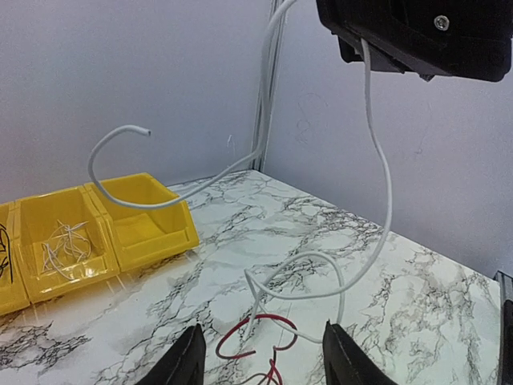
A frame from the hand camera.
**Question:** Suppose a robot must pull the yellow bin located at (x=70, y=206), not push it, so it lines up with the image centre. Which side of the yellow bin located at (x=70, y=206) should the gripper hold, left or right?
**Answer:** right

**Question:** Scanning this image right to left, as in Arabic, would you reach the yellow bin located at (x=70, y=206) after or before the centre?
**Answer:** after

